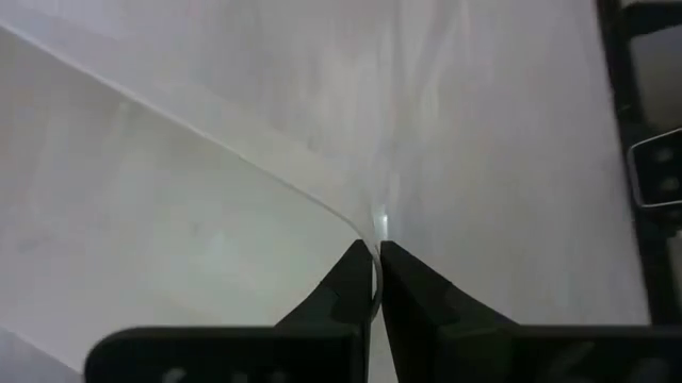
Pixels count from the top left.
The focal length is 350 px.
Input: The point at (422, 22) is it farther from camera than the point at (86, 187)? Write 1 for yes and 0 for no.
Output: 1
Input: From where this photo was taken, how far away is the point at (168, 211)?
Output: 22.7 cm
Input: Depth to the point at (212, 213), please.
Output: 22.7 cm
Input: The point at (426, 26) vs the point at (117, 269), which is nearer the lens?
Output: the point at (117, 269)
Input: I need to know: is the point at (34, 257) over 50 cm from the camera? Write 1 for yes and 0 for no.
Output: 0
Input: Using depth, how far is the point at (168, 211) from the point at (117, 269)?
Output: 5.1 cm
